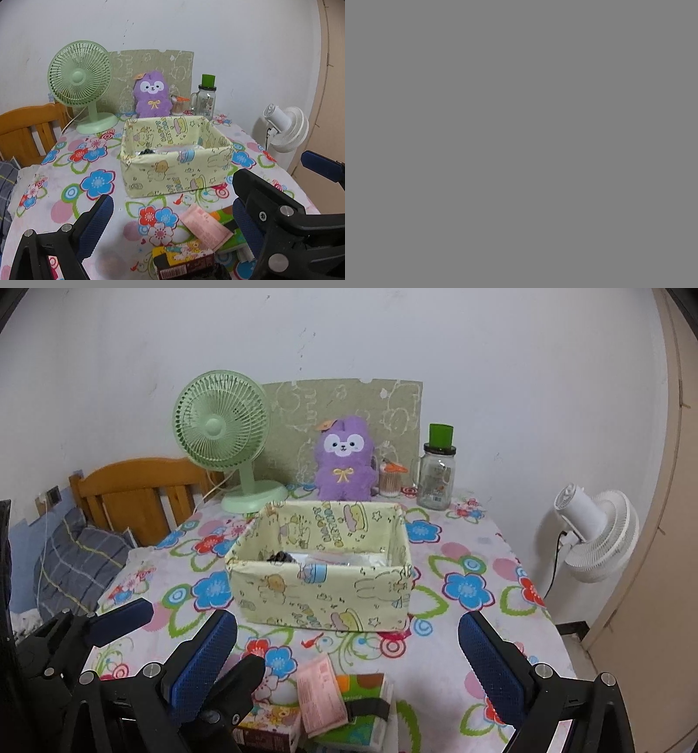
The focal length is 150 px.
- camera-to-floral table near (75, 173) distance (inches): 12.5
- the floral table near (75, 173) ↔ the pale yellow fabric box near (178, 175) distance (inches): 10.1
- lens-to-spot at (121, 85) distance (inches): 24.5
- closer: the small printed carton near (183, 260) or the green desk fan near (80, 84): small printed carton
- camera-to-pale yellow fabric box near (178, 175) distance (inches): 10.1
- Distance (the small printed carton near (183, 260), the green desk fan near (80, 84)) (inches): 18.9
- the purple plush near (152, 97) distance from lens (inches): 21.9
